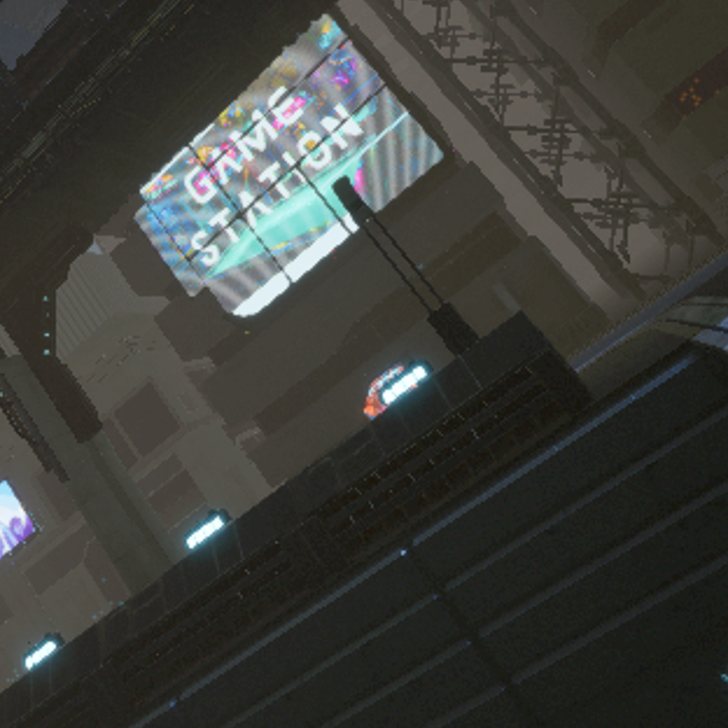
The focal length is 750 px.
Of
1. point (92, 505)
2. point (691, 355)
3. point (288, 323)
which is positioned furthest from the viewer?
point (288, 323)

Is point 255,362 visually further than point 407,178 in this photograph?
Yes

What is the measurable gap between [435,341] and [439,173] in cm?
534

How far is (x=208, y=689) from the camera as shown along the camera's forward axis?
50.2ft

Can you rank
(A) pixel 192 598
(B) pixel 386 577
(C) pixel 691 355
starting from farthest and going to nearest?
(A) pixel 192 598
(B) pixel 386 577
(C) pixel 691 355

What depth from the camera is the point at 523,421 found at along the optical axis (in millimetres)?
14061

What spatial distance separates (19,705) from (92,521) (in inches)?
174

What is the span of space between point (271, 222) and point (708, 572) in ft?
54.8

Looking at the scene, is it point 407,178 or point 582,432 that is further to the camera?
point 407,178

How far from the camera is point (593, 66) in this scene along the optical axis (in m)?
26.5

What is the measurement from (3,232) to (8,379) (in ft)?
13.5

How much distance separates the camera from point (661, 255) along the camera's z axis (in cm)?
3729

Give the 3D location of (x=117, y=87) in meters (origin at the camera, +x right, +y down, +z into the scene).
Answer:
(-5.50, -6.17, 15.59)

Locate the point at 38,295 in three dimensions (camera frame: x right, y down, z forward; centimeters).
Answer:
(-910, -193, 1966)

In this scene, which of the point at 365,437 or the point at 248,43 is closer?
the point at 365,437

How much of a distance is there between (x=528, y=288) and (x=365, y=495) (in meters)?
11.3

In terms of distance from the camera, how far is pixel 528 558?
45.0 feet

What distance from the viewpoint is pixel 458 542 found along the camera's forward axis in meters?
14.0

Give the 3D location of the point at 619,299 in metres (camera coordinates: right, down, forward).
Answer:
(9.46, -2.58, 29.89)

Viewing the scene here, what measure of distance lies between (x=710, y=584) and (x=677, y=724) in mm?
2505

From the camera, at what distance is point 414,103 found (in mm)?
23574

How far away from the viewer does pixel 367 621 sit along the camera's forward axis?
14.5m

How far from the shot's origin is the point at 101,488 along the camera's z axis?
762 inches
